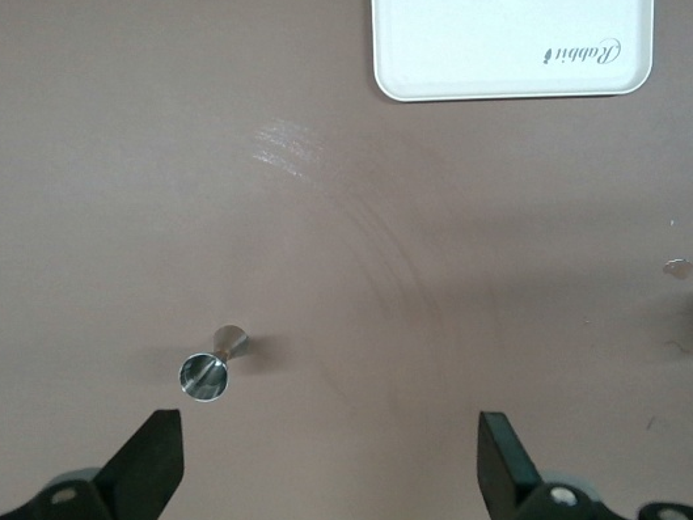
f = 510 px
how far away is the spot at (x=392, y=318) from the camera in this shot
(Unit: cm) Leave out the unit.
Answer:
60
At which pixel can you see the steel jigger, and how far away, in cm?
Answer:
(x=206, y=375), 50 cm
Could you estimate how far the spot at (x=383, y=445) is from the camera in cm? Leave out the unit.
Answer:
62
